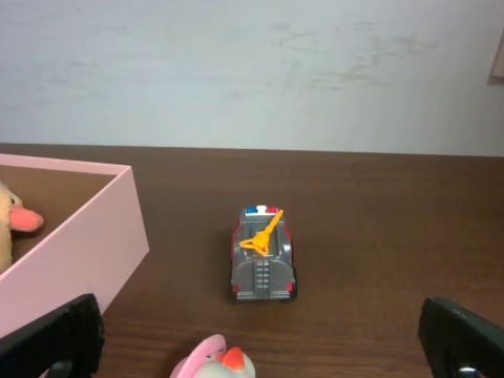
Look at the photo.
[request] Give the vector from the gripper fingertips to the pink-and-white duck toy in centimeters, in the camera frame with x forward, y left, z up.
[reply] (12.7, 3.5, -8.0)
